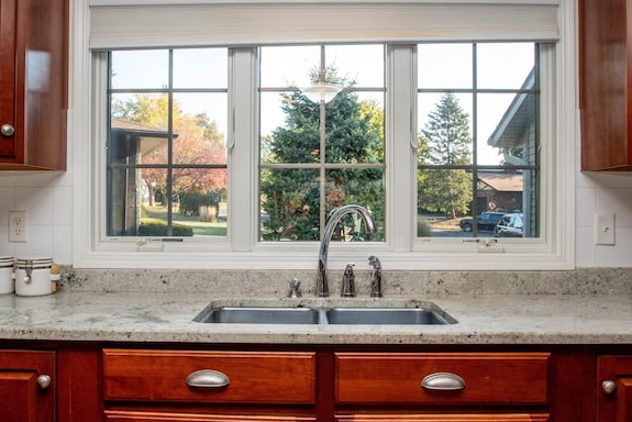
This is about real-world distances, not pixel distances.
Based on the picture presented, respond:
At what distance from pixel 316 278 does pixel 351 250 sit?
192mm

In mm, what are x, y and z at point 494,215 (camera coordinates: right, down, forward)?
(736, 20, 1827)

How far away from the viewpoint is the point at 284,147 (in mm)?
1831

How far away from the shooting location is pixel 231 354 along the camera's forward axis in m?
1.20

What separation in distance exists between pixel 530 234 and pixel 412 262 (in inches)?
20.9

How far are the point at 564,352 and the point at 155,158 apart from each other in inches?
63.5

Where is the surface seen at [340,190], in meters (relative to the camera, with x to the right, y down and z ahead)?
(0.10, -0.08, 1.83)

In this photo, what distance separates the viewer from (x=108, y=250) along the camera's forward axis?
179 cm

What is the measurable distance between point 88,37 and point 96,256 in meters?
0.87

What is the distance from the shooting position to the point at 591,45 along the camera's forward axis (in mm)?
1641

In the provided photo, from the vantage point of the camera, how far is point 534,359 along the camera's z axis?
119cm

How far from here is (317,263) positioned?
174 cm

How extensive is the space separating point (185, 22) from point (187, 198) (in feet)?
2.30

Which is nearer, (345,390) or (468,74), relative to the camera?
(345,390)

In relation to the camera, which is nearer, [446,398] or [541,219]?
[446,398]

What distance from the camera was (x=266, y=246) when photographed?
1801 mm

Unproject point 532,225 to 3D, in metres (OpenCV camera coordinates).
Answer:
(0.90, 0.06, 1.83)

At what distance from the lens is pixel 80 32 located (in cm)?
173

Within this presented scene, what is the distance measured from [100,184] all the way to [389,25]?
1.34 metres

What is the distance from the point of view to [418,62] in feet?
5.92

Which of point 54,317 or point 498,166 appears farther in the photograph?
point 498,166
